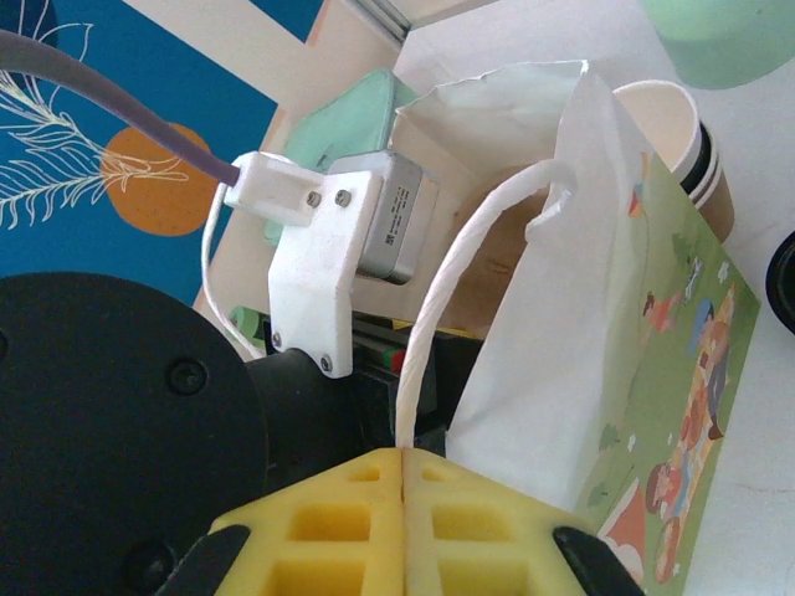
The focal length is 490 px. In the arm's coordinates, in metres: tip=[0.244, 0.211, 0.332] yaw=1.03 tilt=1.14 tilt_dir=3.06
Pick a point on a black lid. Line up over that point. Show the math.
Black lid: at (783, 263)
Spot straight below the gripper: (760, 531)
Gap right in the picture ≈ 0.064 m
Gap up in the picture ≈ 0.144 m
Picture right, in the arm's axes = (cos(yaw), sin(yaw)) = (cos(1.03), sin(1.03)) = (0.515, 0.857)
Picture up, in the arm's axes = (-sin(yaw), cos(yaw)) = (-0.857, 0.515)
Move = gap right · picture right + gap up · picture up = 0.064 · (0.515, 0.857) + 0.144 · (-0.857, 0.515) = (-0.090, 0.129) m
New position = tip + move = (0.244, 0.211) + (-0.090, 0.129) = (0.154, 0.340) m
Distance to move = √((-0.090)² + 0.129²) = 0.157 m
Already lined up (within 0.02 m)? 0.157 ≥ 0.02, so no
